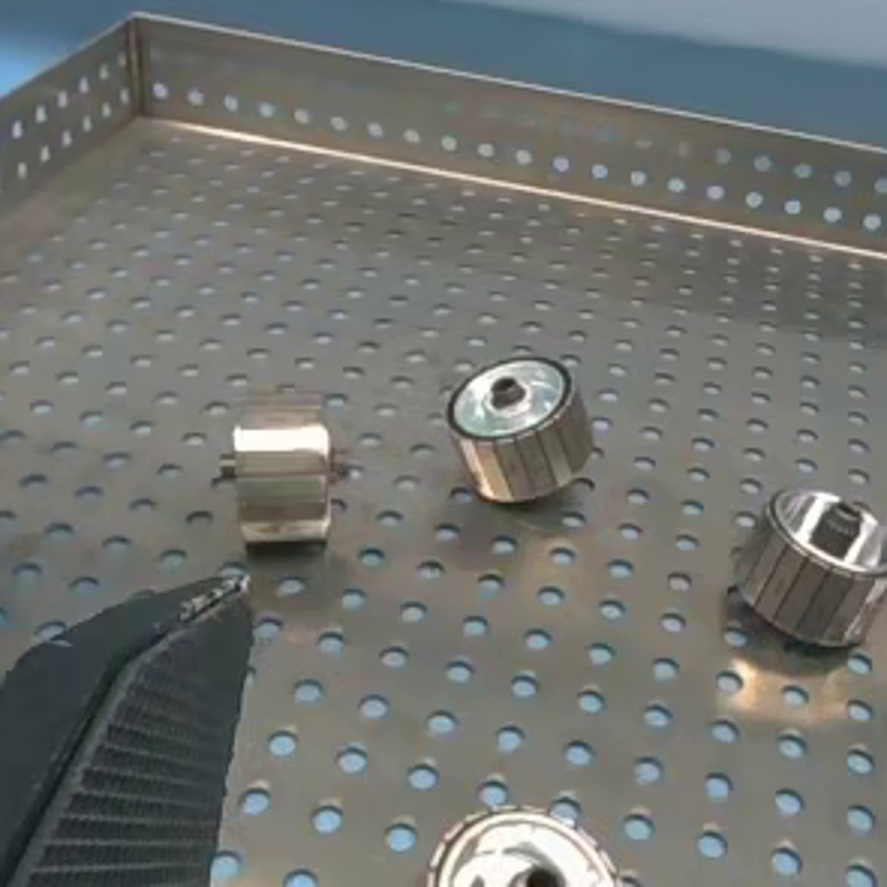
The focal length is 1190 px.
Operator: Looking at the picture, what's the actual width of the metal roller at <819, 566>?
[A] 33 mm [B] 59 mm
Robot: A
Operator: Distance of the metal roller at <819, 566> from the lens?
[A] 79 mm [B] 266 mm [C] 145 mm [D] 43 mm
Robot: B
